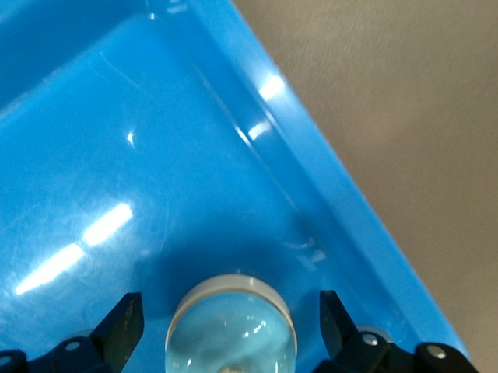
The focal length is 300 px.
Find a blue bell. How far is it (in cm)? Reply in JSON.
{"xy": [231, 329], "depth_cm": 13.7}
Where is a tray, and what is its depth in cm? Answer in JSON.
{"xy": [194, 155], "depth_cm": 15.1}
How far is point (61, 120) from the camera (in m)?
0.148
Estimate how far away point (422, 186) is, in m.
0.157
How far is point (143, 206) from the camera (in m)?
0.153
